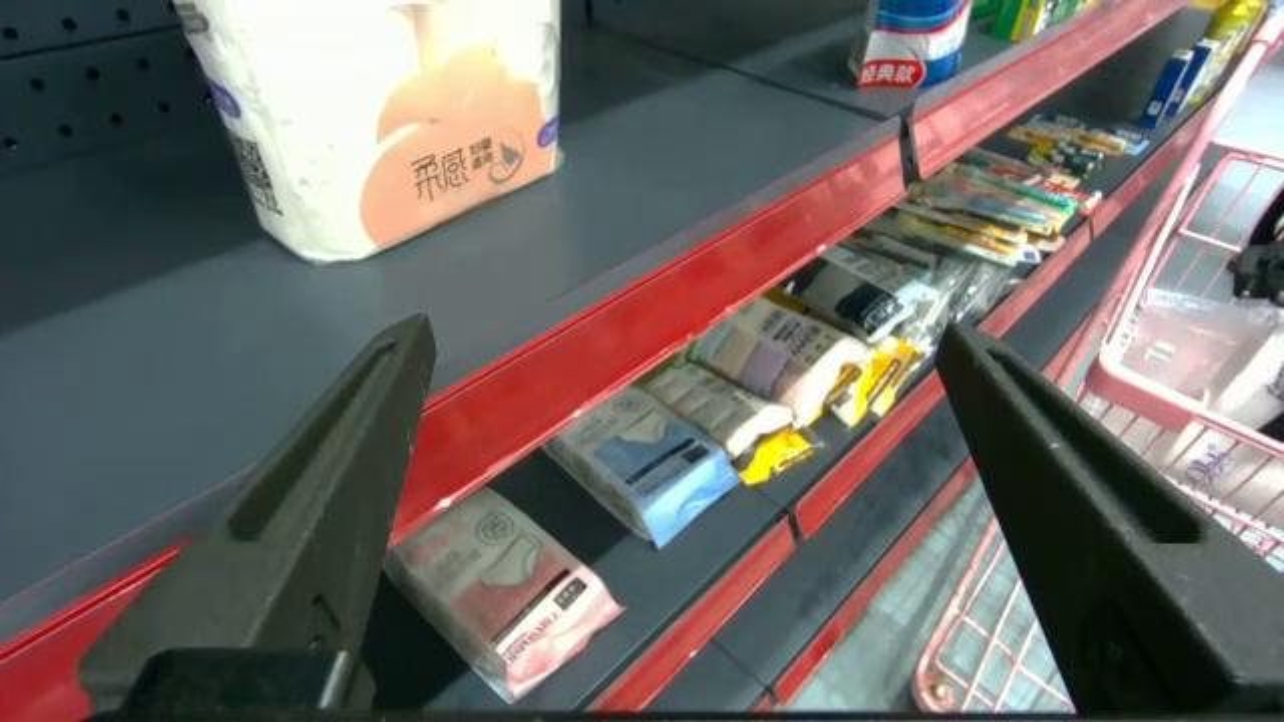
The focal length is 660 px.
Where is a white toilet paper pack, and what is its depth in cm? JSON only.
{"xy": [386, 97], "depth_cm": 27.2}
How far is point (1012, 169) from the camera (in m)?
1.198
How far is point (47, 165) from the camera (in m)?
0.381
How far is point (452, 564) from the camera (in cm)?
63.3
